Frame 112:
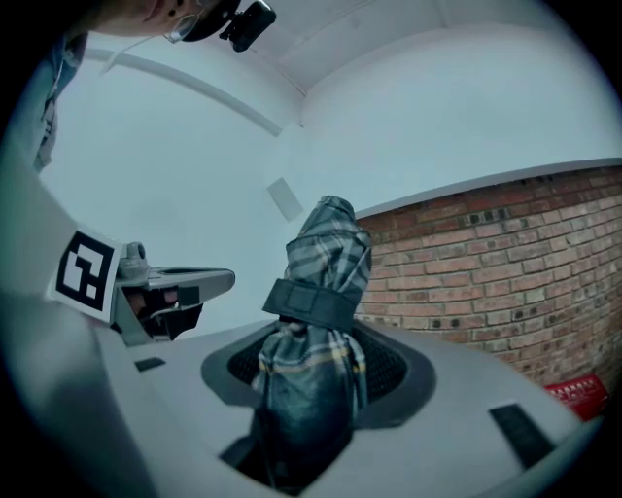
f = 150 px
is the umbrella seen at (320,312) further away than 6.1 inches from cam No.
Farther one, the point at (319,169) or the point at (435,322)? The point at (319,169).
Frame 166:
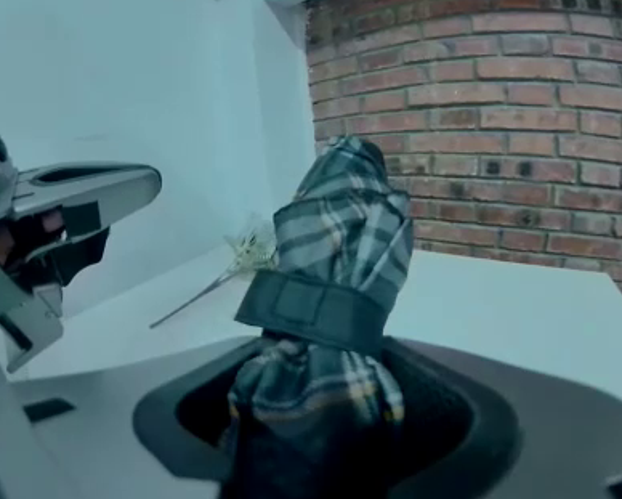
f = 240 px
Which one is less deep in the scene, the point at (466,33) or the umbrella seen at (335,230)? The umbrella seen at (335,230).
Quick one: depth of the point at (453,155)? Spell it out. Twenty-one inches.
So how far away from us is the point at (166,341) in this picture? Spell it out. Twelve inches.
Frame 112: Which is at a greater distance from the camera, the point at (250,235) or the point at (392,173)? The point at (250,235).
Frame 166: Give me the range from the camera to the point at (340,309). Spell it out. Three inches.
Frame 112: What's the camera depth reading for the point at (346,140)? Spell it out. Twenty-nine inches.
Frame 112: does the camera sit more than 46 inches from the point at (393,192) No.
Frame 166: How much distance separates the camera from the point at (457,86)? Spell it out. Eighteen inches.
